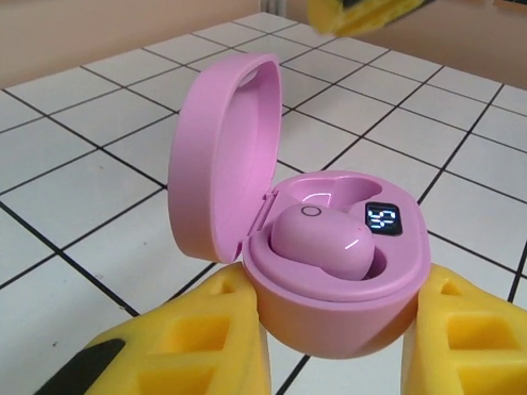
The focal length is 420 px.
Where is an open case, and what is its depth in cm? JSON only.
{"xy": [215, 161], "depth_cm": 6.7}
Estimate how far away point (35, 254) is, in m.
0.313
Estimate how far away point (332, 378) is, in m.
0.256
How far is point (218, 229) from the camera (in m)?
0.087
